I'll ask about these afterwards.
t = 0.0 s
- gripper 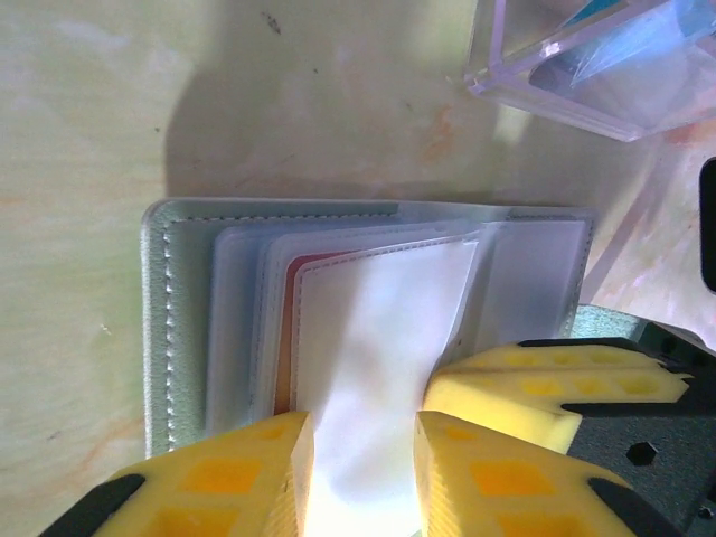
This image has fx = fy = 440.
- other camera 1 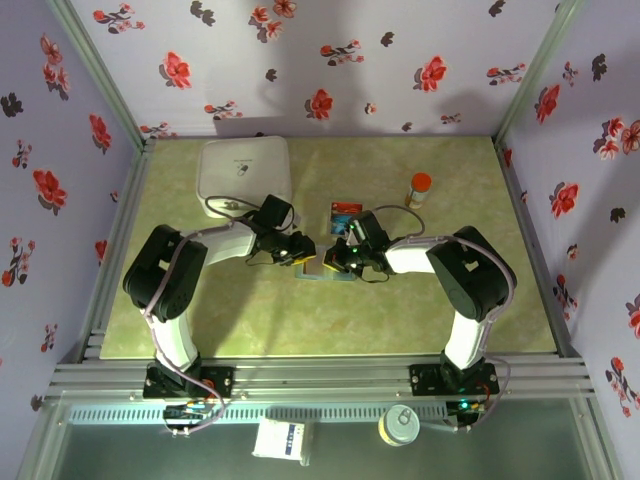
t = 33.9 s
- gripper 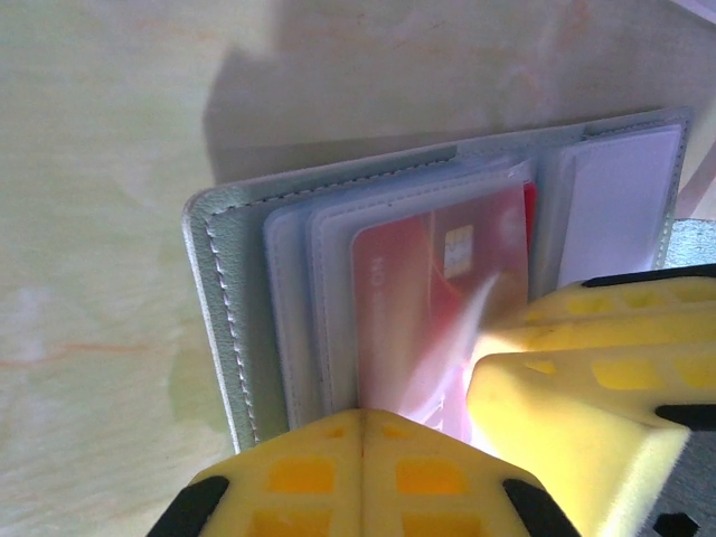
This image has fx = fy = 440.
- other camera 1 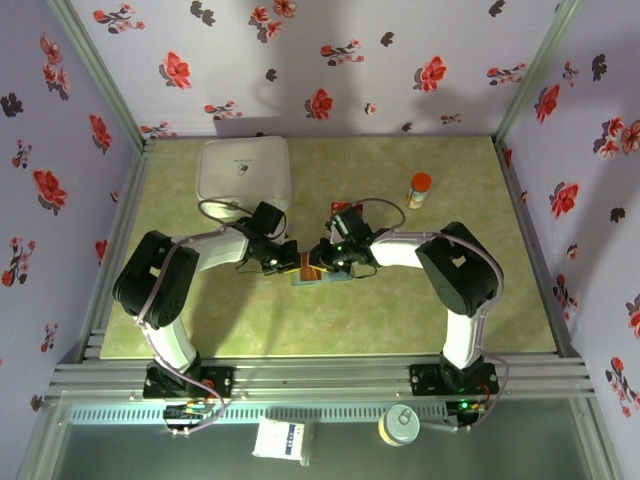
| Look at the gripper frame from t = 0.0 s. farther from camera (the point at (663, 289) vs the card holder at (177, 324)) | point at (663, 289) |
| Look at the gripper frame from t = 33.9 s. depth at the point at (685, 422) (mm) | 65 |
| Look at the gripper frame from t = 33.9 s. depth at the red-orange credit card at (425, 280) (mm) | 91 |
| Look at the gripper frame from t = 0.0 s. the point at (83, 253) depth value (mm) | 72 |
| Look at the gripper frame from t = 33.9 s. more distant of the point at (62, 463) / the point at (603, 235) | point at (603, 235) |
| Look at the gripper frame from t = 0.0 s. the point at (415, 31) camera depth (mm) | 99 |
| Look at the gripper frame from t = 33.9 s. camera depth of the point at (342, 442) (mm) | 75 |
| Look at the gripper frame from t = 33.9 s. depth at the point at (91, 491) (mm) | 77 |
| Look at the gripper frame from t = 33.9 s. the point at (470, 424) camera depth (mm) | 117 |
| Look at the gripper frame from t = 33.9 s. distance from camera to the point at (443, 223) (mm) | 89 |
